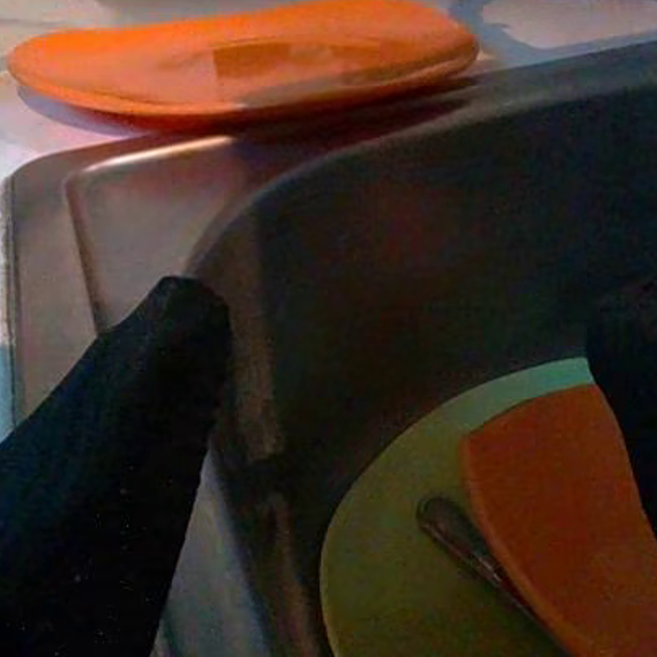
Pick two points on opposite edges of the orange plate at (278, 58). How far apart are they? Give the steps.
Real span ~ 21.9 cm
Endpoints: (34, 90), (470, 34)
Span in pixels = sqrt((470 - 34)**2 + (90 - 34)**2) = 440 px
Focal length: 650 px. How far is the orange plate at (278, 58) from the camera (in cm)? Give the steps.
Distance = focal length * real span / span in pixels = 650 * 21.9 / 440 = 32.4 cm
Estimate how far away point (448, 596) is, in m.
0.264
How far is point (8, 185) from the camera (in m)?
0.231
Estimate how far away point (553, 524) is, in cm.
26.4
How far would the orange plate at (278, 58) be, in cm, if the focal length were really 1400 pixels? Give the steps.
Distance = focal length * real span / span in pixels = 1400 * 21.9 / 440 = 69.7 cm
